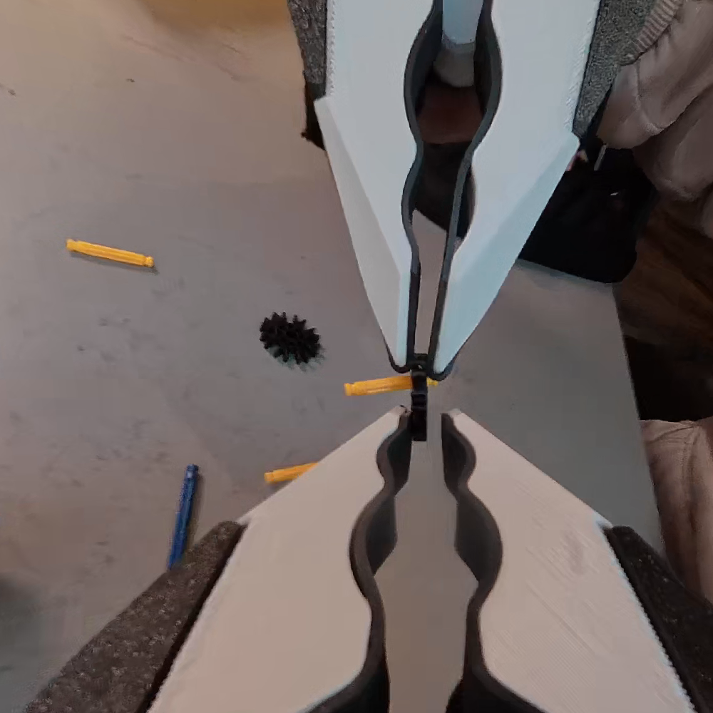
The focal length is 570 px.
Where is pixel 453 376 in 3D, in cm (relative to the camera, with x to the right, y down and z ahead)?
(4.5, 1.0, 25.8)

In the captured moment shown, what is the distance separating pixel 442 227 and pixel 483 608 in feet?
0.927

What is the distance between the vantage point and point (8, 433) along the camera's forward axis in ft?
0.557

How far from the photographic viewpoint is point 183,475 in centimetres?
17.9

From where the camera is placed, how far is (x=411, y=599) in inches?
6.93

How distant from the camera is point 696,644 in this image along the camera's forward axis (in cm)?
6.4

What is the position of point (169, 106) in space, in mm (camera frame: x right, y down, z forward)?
(-79, -106, 302)

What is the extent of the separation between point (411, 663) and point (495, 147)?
0.472 ft

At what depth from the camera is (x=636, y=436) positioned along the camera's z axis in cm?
28.3

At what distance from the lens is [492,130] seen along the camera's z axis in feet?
0.477

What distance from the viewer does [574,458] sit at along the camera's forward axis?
0.252 m

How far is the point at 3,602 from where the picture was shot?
0.140 m

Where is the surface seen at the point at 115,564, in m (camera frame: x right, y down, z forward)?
(-0.063, 0.056, 0.154)

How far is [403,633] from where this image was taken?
0.167 metres
